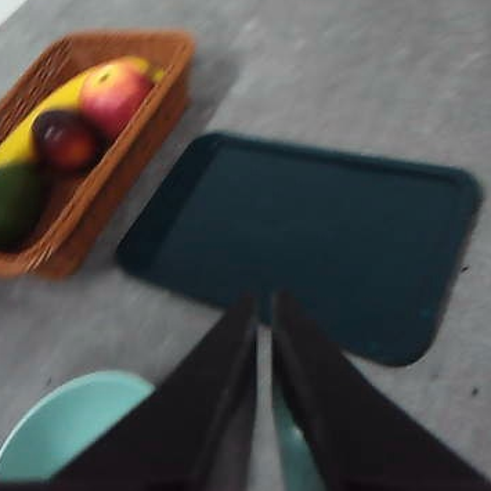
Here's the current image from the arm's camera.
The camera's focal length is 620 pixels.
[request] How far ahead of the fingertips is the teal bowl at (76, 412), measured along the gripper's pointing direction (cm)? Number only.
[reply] 20.7
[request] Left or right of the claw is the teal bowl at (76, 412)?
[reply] left
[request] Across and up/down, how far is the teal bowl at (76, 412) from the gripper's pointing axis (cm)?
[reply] left by 11.7 / down by 21.8
